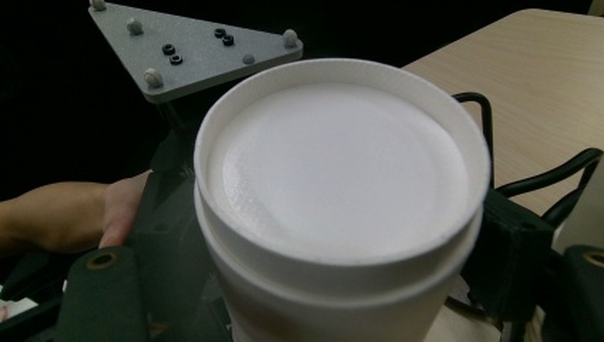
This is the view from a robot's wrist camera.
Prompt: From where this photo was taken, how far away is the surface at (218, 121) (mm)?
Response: Estimated at 71 mm.

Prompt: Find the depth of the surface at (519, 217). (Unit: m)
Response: 0.070 m.

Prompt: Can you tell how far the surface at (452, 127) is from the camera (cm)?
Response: It's about 7.2 cm away.

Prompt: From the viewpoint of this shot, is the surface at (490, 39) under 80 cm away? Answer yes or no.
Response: yes

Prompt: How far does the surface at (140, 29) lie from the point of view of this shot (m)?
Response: Looks like 0.117 m.

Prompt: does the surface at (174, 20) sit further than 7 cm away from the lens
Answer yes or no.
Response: yes

